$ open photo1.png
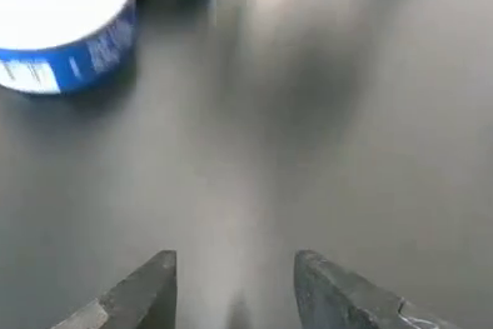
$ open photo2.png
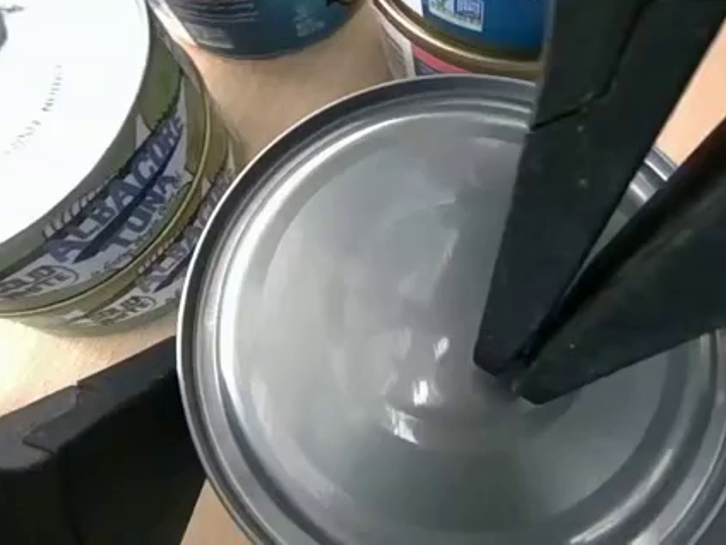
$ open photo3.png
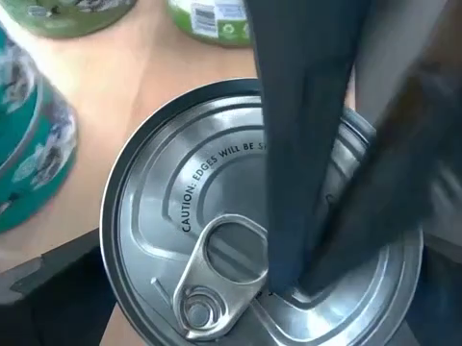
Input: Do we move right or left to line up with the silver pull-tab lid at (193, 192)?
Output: left
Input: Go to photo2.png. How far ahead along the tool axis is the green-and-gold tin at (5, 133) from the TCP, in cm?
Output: 1.2 centimetres
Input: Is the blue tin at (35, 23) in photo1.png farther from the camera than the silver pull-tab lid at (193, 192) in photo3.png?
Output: yes
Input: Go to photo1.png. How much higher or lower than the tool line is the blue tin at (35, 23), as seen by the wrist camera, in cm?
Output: 6.5 centimetres up
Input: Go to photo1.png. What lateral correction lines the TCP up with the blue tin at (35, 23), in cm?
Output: 7.8 centimetres left
